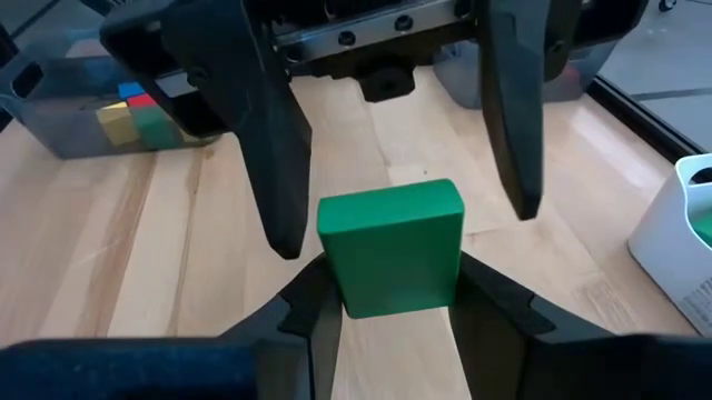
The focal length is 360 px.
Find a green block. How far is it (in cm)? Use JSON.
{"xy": [389, 228], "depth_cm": 7.6}
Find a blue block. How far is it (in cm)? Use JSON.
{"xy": [129, 92], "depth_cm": 39.9}
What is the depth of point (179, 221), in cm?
32.1
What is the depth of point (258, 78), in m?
0.11
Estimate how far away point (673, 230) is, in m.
0.26
